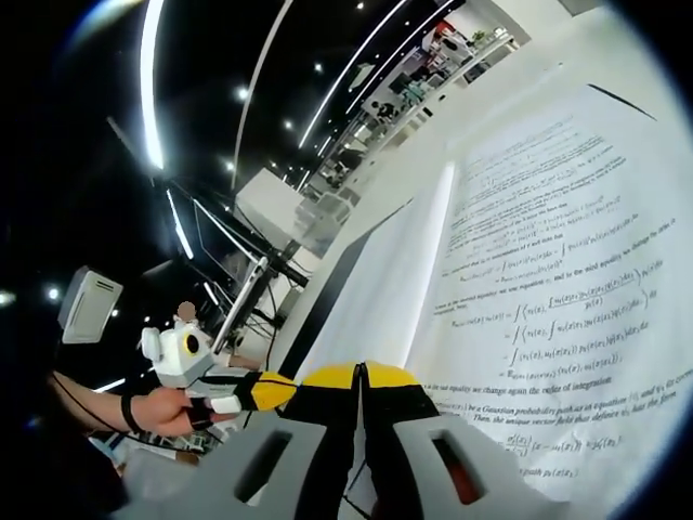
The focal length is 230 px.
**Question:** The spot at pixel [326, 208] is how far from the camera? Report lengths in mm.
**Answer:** 3436 mm

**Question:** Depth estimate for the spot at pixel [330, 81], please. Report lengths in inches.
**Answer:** 144.6 in

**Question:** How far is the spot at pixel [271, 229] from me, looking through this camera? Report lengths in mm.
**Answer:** 4300 mm

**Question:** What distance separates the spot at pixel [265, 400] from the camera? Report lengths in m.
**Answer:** 0.193 m

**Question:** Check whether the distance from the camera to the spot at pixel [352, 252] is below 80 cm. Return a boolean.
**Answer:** true

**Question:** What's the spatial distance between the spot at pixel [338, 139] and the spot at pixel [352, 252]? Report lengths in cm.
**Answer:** 528.3 cm

